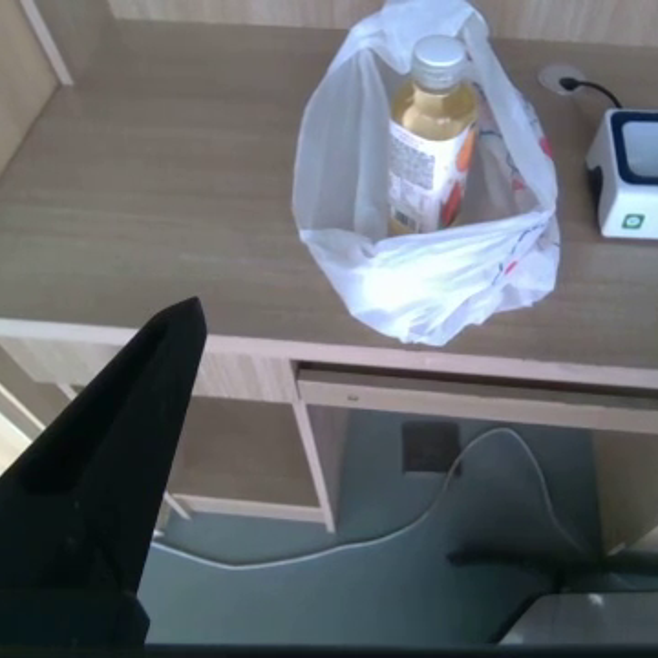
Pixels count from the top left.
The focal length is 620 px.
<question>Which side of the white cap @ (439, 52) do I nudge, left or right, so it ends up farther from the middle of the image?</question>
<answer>left</answer>
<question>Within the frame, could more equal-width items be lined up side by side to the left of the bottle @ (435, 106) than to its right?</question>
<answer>yes</answer>
